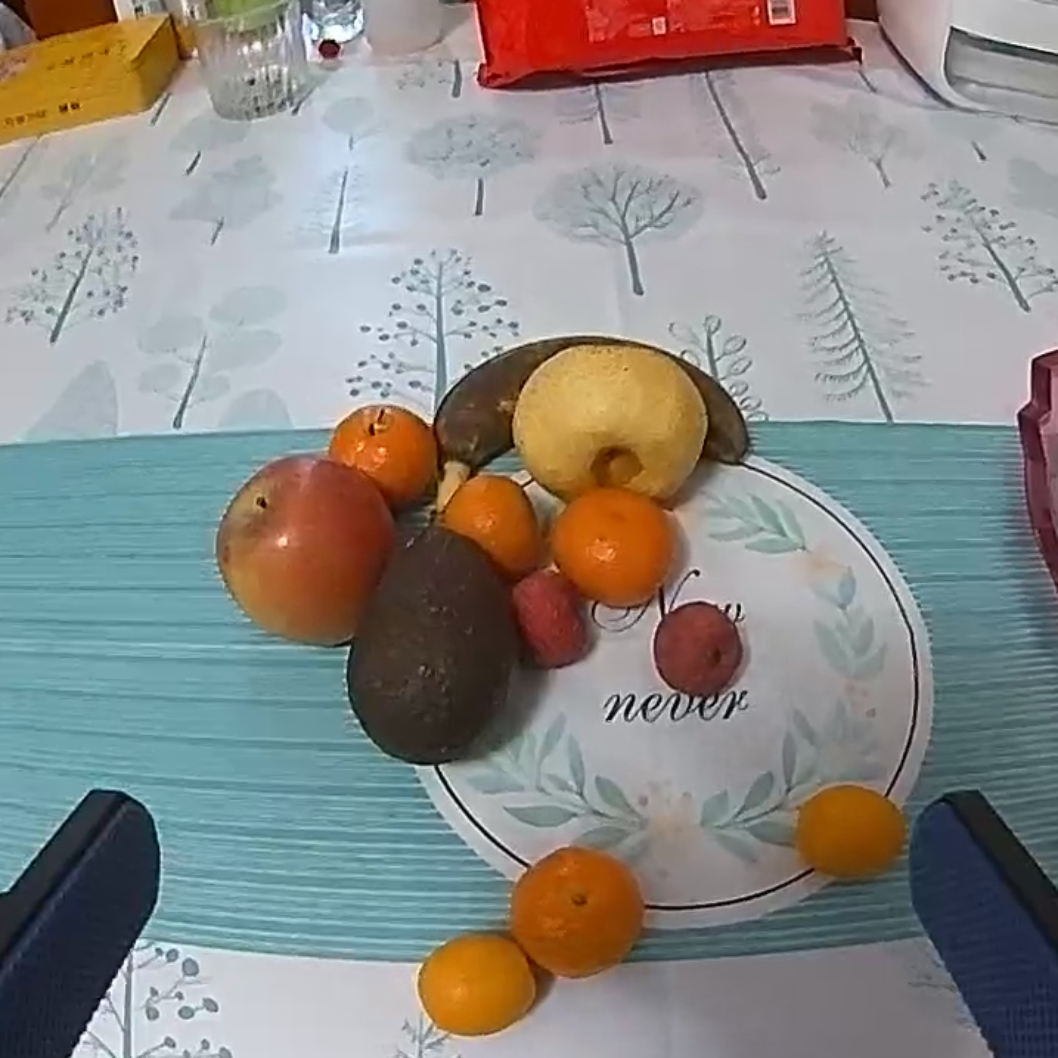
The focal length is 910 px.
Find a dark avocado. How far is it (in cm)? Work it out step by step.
Position in the image: (437, 647)
Edges: (391, 754), (481, 550)
Size in pixels = √((481 - 391)² + (754 - 550)²) = 223 px
Physical size ≈ 7.4 cm
Depth = focal length · physical size / size in pixels = 910 · 7.4 / 223 = 30.2 cm
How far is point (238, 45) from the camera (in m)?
0.54
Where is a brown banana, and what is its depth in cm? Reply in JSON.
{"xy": [477, 413], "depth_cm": 36.9}
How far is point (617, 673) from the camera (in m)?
0.33
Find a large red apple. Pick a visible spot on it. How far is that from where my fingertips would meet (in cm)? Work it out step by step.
Where the fingertips would meet: at (523, 780), depth ≈ 13.1 cm
Large red apple: at (306, 533), depth ≈ 30.3 cm
Forward = object depth - fingertip depth = 30.3 - 13.1 = 17.2 cm
Right of the fingertips ≈ -7.4 cm
Down from the fingertips ≈ -3.8 cm
Distance = √(forward² + right² + down²) = √(17.2² + (-7.4)² + (-3.8)²) = 19.1 cm
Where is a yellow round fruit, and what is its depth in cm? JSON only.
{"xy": [846, 832], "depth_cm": 26.4}
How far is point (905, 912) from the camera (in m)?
0.27
